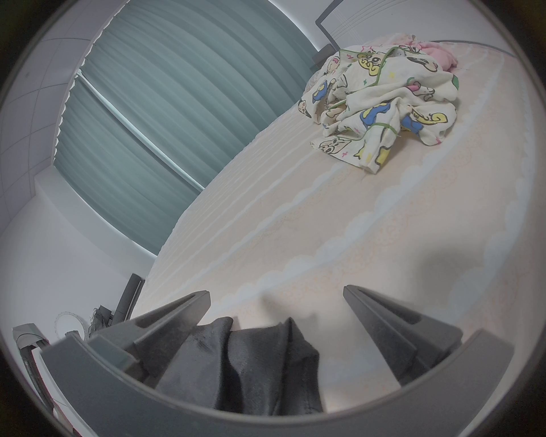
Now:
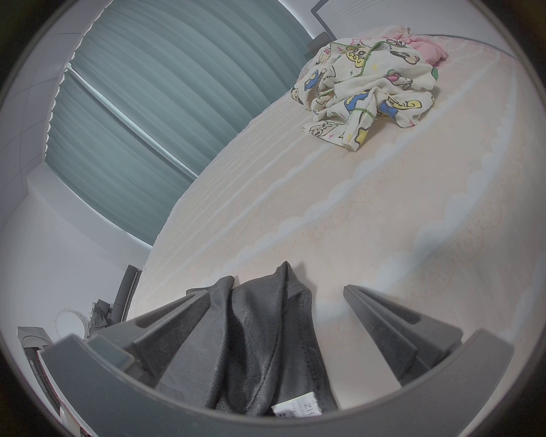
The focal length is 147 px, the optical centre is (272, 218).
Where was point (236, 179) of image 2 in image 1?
[240, 197]
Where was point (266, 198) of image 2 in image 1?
[270, 224]
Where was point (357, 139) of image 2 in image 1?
[377, 160]
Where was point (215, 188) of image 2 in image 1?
[219, 205]
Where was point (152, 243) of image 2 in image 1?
[156, 253]
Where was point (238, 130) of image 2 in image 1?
[245, 143]
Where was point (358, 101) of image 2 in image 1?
[379, 115]
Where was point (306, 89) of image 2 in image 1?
[314, 101]
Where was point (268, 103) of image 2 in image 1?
[275, 117]
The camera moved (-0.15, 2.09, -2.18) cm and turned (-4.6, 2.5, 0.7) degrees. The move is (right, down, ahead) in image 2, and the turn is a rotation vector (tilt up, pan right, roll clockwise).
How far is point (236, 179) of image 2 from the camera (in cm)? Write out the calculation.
In image 1: (240, 197)
Lens distortion: small
Without the rotation = (240, 197) rotated by (4.6, -2.5, -0.7) degrees = (232, 185)
Disparity in y = 185 - 179 = 6 px, too small to triangulate
Estimated depth ≈ 33.4 cm
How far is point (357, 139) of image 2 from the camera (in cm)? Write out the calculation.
In image 1: (377, 160)
Lens distortion: too large to triangulate
Estimated depth ≈ 12.5 cm
